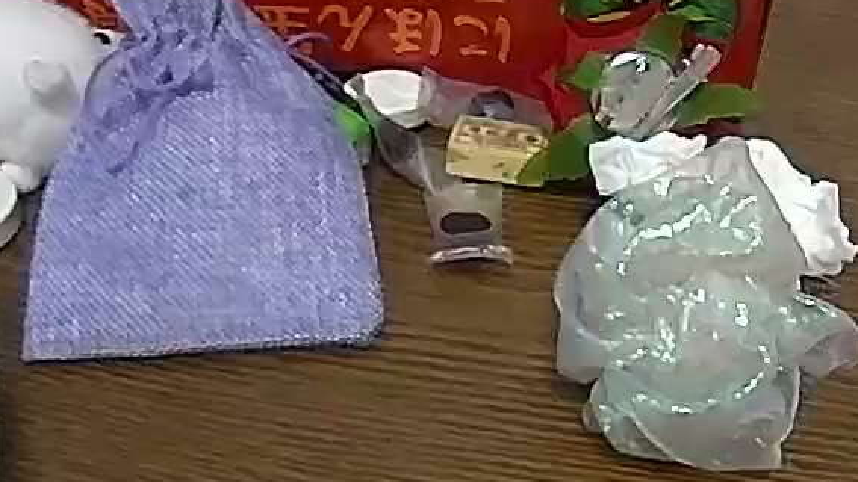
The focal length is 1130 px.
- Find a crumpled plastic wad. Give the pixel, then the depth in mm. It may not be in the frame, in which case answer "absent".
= (x=693, y=318), 240 millimetres
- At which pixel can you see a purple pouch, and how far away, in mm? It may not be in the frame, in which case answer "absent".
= (x=202, y=189), 304 millimetres
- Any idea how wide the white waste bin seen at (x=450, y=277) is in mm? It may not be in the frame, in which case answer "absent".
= absent
